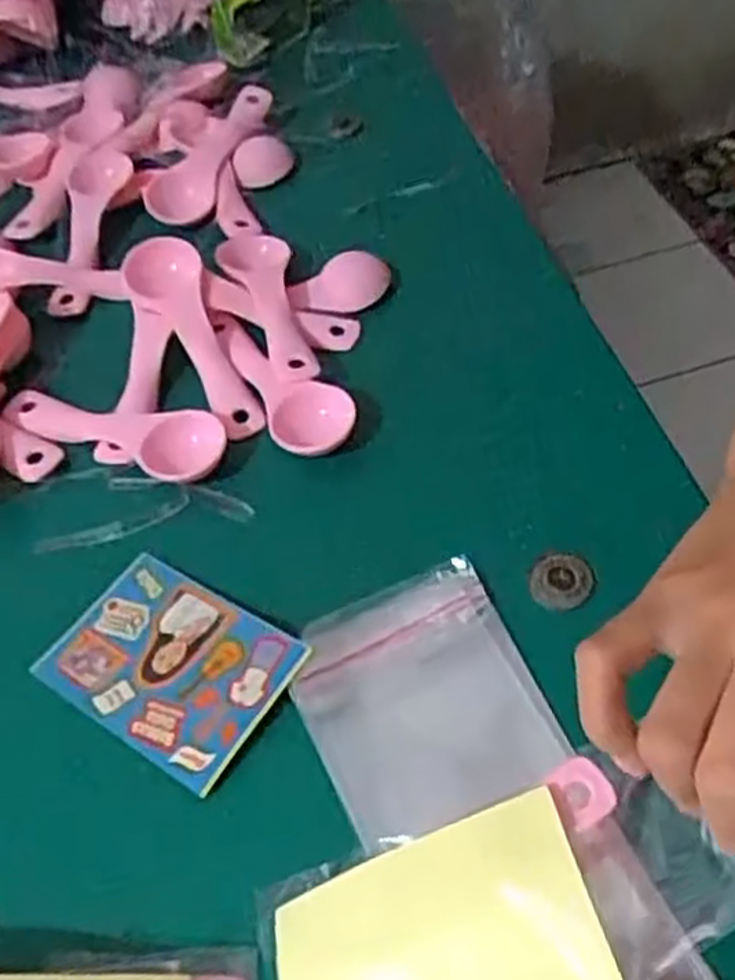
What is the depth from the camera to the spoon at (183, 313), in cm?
42.4
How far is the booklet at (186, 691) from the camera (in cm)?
34.3
